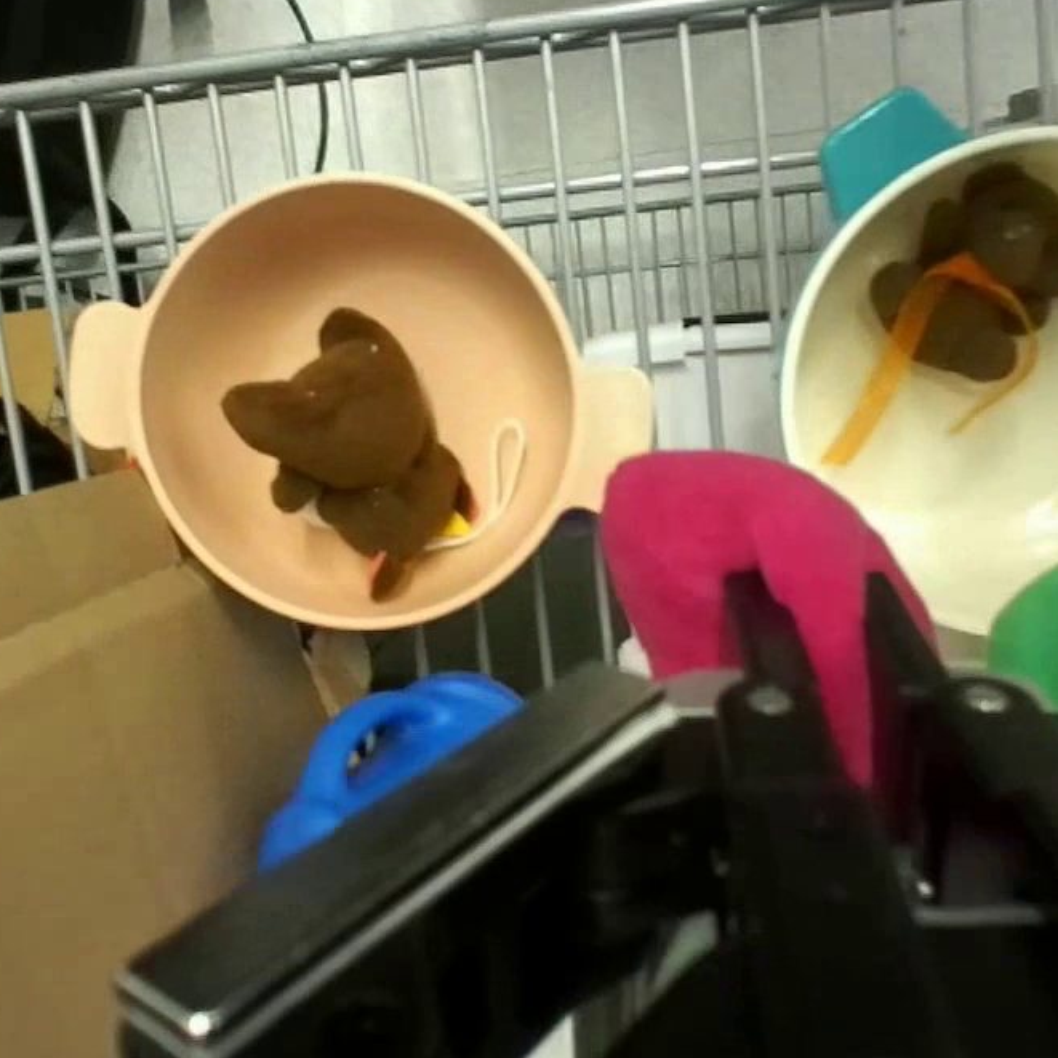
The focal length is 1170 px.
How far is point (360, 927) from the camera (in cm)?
9.2
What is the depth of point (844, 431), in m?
0.32
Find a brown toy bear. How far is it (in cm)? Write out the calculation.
Pixel: (335, 418)
Edge pixels: (299, 371), (427, 543)
Apparent size = √((427 - 299)² + (543 - 371)²) = 214 px
Actual size ≈ 5.8 cm
Distance from the camera = focal length · actual size / apparent size = 1170 · 5.8 / 214 = 31.7 cm
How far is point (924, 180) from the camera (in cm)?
27.6
